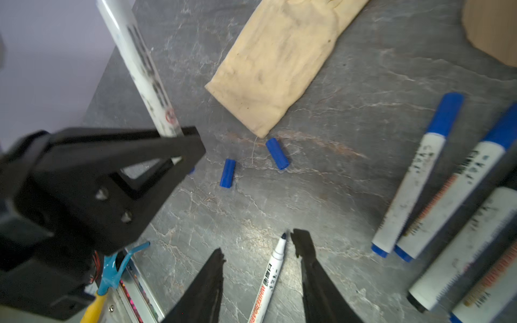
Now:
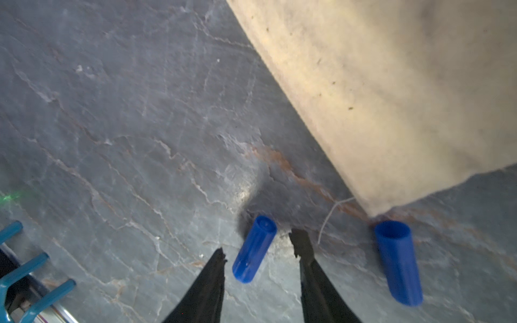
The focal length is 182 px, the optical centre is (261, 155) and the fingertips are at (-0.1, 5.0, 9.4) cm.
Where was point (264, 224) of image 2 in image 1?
[231, 160]
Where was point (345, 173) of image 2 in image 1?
[250, 128]
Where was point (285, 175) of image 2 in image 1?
[236, 140]
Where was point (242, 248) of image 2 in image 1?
[223, 174]
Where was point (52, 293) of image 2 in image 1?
[131, 251]
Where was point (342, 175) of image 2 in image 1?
[250, 130]
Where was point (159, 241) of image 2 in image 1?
[192, 193]
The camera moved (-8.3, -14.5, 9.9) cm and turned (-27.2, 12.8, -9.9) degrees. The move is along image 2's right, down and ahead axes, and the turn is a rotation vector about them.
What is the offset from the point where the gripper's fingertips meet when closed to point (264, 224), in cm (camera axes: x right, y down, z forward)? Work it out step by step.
Same point in image 1: (231, 160)
Lens distortion: small
Corrected for the turn = (231, 160) rotated by (27.2, -12.8, 9.9) degrees = (188, 54)
Parallax in y = 54 - 224 = -170 px
Pixels from centre = 54 - 155 = -101 px
Depth = (focal length * move down - pixels from centre * move ahead) / parallax = (182 * (-14.5) - (-101) * 9.9) / (-170) = (-2639 - (-999.9)) / (-170) = -1639.1 / (-170) = 9.6 cm
Right of the camera ≈ 0.1 cm
Down from the camera ≈ 3.5 cm
Offset = (right, down, depth) - fingertips = (0.1, 3.5, 9.6) - (-0.1, 5.0, 9.4) = (0.2, -1.5, 0.2) cm
If I closed now, would that point be between the fingertips? maybe
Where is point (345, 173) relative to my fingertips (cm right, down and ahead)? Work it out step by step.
Same point in image 1: (250, 128)
Lens distortion: small
Corrected for the turn = (250, 128) rotated by (27.2, -12.8, 9.9) degrees = (215, 15)
Parallax in y = 15 - 173 = -158 px
Pixels from centre = 15 - 155 = -140 px
Depth = (focal length * move down - pixels from centre * move ahead) / parallax = (182 * (-14.5) - (-140) * 9.9) / (-158) = (-2639 - (-1386)) / (-158) = -1253 / (-158) = 7.9 cm
Right of the camera = (x - centre x) * depth / focal length = (345 - 261) * 7.9 / 182 = 3.6 cm
Down from the camera = (y - centre y) * depth / focal length = (173 - 155) * 7.9 / 182 = 0.8 cm
Offset = (right, down, depth) - fingertips = (3.6, 0.8, 7.9) - (-0.1, 5.0, 9.4) = (3.7, -4.2, -1.5) cm
If I closed now, would that point be between the fingertips? no
